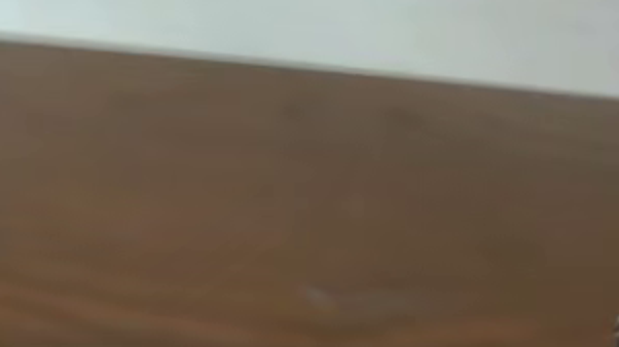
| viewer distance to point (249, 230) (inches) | 15.8 |
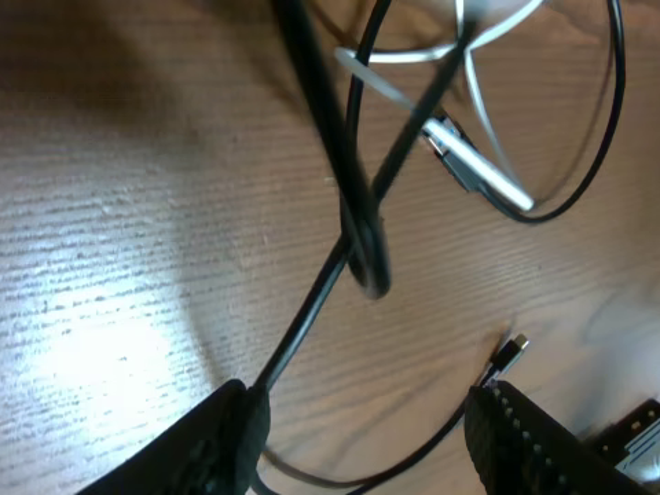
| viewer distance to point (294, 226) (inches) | 6.8 |
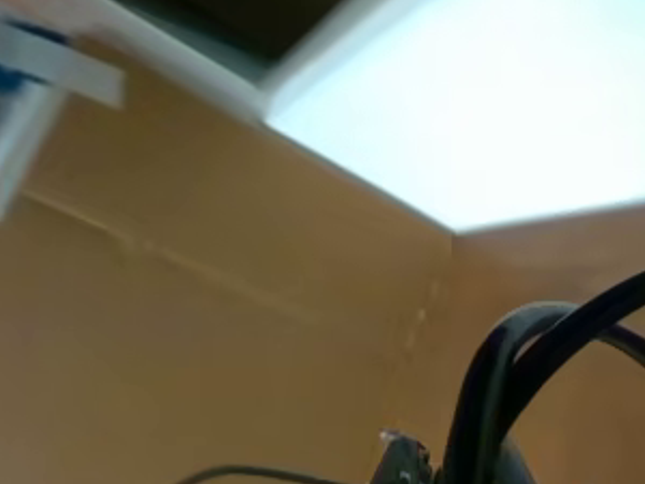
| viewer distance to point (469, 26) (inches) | 23.8 |
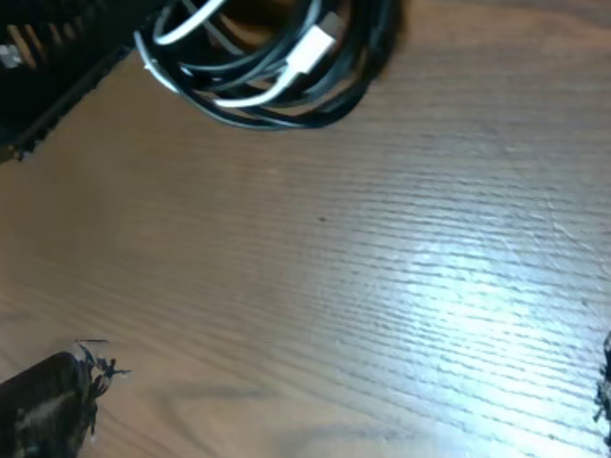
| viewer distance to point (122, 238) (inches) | 12.7 |
